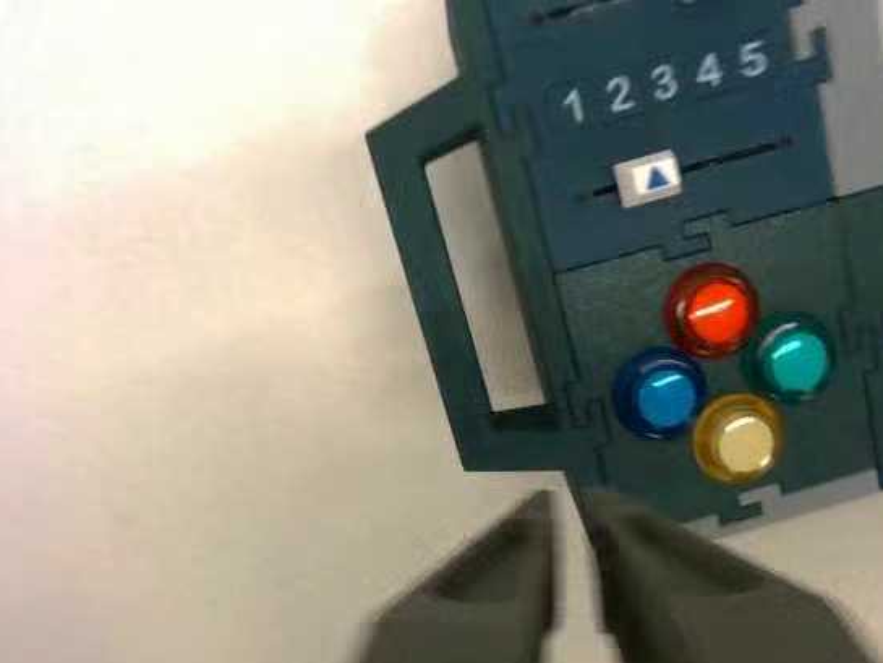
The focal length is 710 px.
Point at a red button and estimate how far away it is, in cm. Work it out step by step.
Location: (712, 300)
Edges: (712, 263), (712, 357)
Size in pixels = 357 - 263 = 94 px
Physical size ≈ 3.2 cm
Distance from the camera = focal length · physical size / size in pixels = 710 · 3.2 / 94 = 24.2 cm
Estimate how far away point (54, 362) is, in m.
0.314
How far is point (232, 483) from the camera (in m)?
0.333
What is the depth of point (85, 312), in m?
0.311
